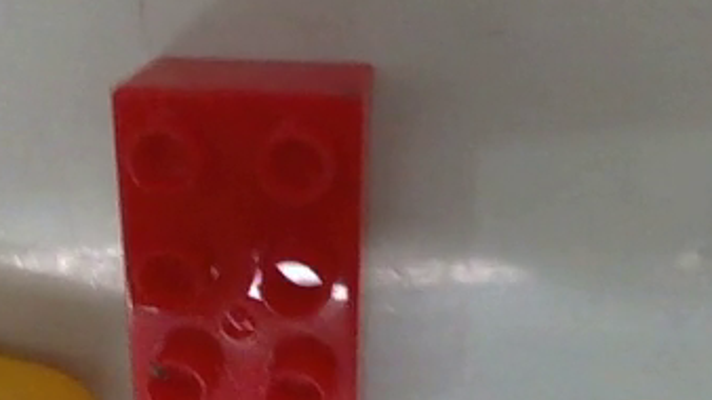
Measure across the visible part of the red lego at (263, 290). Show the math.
Physical span: about 3.0 cm
Endpoints: (126, 286), (358, 294)
Span in pixels = sqrt((358 - 126)^2 + (294 - 286)^2) = 232 px
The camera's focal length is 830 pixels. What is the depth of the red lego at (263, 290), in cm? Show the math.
Depth = focal length * physical span / span in pixels = 830 * 3.0 / 232 = 10.7 cm
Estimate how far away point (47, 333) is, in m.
0.136
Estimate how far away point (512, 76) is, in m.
0.112
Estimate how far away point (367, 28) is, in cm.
11.3
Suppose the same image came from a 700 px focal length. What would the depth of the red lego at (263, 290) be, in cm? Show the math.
Depth = focal length * physical span / span in pixels = 700 * 3.0 / 232 = 9.1 cm
